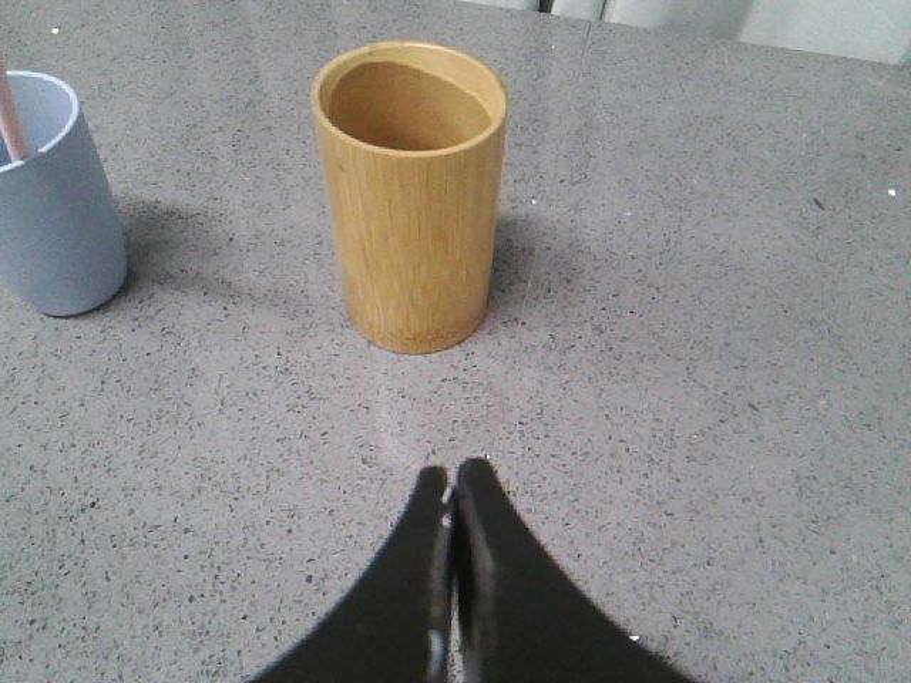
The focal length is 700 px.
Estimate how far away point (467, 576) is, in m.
0.089
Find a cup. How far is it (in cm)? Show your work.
Location: (409, 114)
Edges: (409, 41), (409, 352)
Size in the image = 352 - 41 = 311 px
Physical size: about 14.7 cm
Distance from the camera = focal length * physical size / size in the image = 700 * 14.7 / 311 = 33.1 cm
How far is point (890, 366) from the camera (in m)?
0.372
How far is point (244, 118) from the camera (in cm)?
48.7
